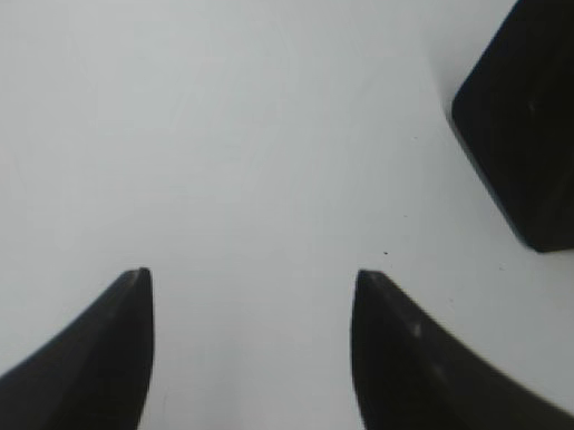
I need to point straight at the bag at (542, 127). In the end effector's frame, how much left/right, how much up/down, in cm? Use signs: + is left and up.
[-20.4, -3.8]

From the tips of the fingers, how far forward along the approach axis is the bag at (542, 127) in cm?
26.8

